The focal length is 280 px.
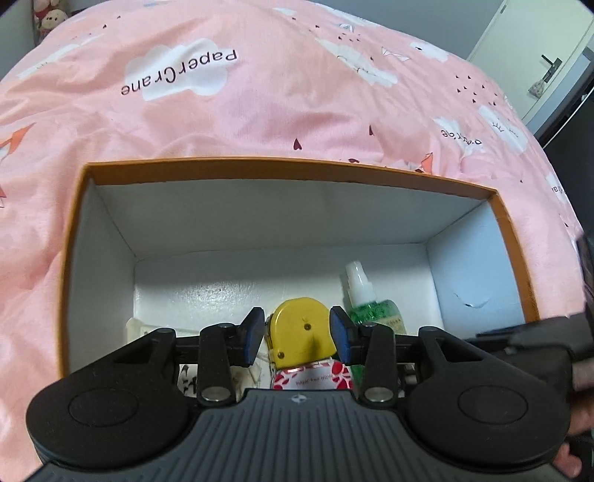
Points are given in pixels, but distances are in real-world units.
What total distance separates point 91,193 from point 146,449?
0.391ft

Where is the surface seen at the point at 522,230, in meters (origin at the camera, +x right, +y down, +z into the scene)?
(0.239, -0.018, 0.225)

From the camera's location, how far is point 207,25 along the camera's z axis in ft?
0.944

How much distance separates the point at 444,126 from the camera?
0.453 meters

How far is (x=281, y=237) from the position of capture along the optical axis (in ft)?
0.686

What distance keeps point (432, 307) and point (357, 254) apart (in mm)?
99

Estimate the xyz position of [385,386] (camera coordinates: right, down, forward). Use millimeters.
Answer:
(23, 37, 64)

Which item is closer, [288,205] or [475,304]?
[288,205]

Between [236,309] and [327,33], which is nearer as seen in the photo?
[236,309]

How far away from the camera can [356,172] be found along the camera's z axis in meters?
0.145

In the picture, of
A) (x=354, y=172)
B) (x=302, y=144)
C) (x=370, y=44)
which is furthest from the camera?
(x=370, y=44)

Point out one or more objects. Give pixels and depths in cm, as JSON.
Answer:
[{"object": "pink bedcover", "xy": [260, 93], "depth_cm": 29.4}, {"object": "tin", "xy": [312, 376], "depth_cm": 18.0}]

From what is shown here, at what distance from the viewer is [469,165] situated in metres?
0.404

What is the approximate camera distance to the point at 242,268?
214mm

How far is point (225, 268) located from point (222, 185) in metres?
0.091

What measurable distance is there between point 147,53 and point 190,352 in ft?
1.308

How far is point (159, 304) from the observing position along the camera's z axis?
0.184 meters

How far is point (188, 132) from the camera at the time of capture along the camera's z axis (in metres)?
0.280
